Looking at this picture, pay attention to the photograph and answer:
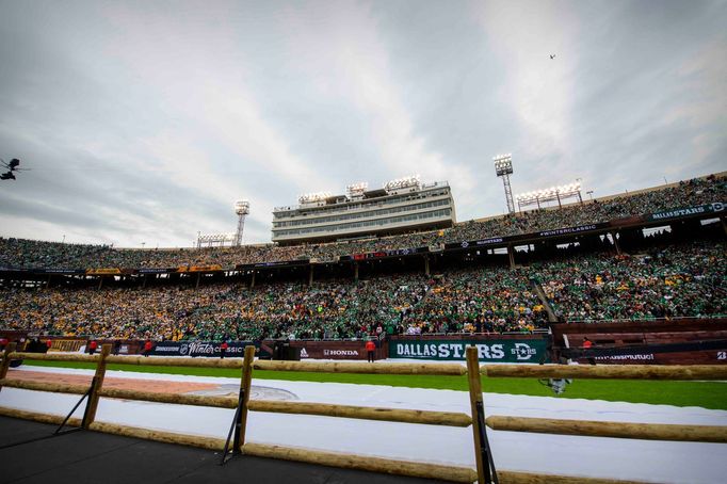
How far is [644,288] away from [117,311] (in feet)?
165

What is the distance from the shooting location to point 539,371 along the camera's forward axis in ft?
10.1

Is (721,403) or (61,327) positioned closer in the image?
(721,403)

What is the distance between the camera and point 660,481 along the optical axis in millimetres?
3096

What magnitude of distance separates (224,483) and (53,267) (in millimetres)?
58896

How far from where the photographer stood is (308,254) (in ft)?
152

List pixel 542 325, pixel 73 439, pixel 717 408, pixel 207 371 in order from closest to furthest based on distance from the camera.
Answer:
pixel 73 439 < pixel 717 408 < pixel 207 371 < pixel 542 325

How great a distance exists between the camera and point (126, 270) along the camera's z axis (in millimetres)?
44062

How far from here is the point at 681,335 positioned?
48.4ft

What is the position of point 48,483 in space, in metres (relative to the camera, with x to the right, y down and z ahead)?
(-2.93, 2.24, 2.99)

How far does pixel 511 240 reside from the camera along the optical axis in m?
31.5

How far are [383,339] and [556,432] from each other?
58.2 ft

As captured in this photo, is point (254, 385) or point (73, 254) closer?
point (254, 385)

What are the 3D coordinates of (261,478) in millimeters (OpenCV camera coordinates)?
(-989, 2294, 3125)

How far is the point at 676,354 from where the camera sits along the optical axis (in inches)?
503

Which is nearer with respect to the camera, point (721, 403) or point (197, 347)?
point (721, 403)

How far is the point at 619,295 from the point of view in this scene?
21281 millimetres

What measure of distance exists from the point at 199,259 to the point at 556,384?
50306mm

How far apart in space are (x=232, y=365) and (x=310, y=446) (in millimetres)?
1535

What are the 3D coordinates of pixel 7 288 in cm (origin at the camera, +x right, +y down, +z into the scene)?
(-4812, 628, 4353)

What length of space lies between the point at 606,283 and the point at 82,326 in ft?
160

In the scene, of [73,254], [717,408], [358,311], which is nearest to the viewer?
[717,408]

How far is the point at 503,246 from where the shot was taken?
33188 millimetres
